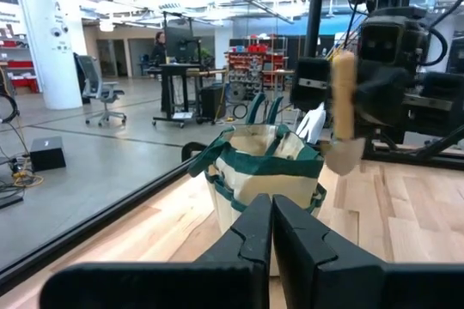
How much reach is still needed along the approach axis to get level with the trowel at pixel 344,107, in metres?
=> 0.167 m
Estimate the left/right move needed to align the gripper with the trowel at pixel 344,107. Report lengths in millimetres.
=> Right 82 mm
